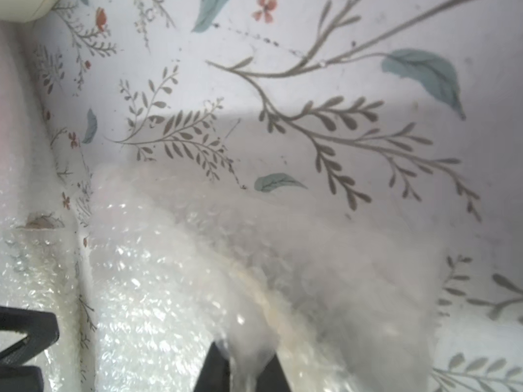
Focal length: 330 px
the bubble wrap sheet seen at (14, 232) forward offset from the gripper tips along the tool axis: 14.4 centimeters
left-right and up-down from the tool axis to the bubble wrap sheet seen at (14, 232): 17.7 centimeters left, 6.3 centimeters down
